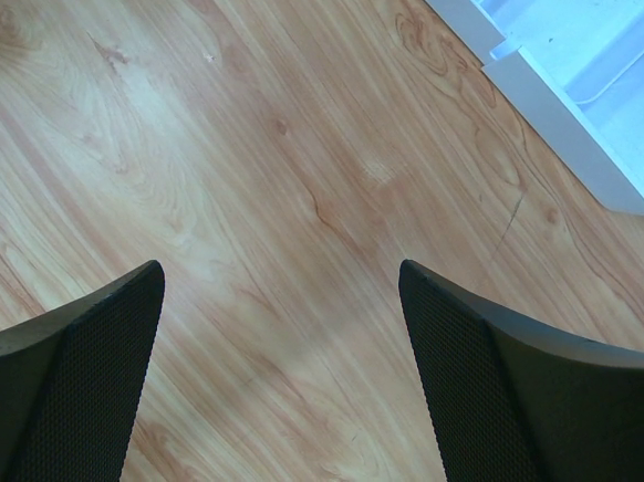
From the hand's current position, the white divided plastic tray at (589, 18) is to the right.
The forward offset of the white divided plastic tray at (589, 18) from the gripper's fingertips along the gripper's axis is 17.5 centimeters.
